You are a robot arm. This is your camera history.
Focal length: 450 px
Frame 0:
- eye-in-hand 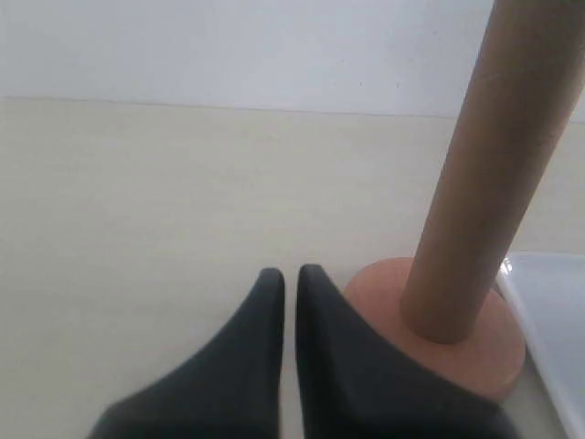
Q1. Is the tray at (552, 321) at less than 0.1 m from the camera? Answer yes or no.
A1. no

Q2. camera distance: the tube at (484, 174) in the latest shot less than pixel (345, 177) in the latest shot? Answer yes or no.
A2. yes

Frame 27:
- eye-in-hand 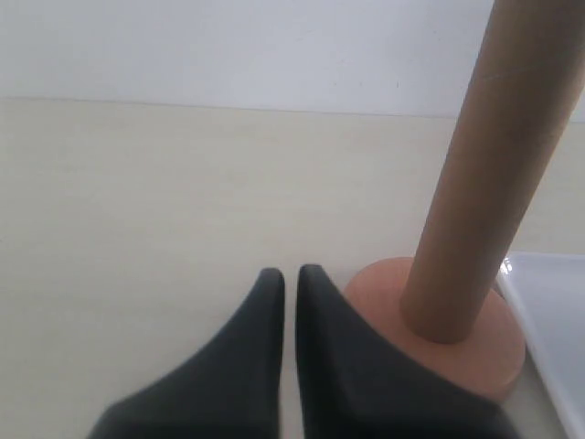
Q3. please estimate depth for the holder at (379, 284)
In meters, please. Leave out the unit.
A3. 0.342

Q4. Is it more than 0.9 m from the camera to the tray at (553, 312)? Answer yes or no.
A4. no

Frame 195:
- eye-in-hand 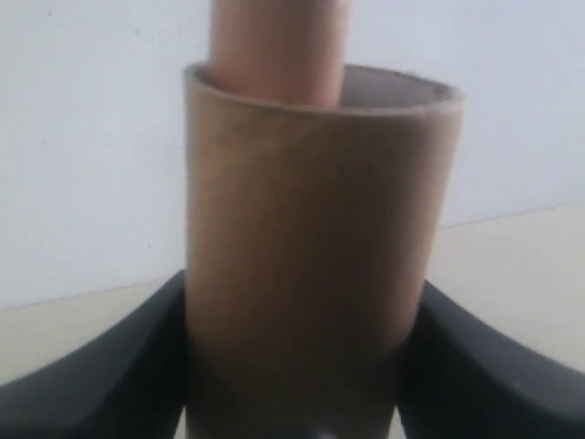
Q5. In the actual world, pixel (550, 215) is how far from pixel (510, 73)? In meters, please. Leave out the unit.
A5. 0.320

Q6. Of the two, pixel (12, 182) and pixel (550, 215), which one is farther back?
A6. pixel (550, 215)

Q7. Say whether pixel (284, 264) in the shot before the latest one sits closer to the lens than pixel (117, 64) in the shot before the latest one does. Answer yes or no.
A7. yes

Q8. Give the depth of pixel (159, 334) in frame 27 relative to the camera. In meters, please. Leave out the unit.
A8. 0.322

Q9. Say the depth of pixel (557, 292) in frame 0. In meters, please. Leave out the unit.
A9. 0.372

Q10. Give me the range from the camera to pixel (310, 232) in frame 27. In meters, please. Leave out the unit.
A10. 0.422

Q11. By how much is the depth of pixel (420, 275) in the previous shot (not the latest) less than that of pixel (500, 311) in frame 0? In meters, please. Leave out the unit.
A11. 0.044

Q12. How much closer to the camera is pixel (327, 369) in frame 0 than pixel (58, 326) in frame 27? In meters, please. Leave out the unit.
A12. 0.254

